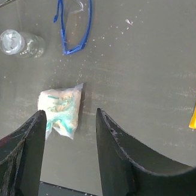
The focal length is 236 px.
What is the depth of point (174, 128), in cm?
38.0
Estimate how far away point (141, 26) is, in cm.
38.9
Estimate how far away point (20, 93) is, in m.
0.459
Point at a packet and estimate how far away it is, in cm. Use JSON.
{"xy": [59, 102], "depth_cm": 40.7}
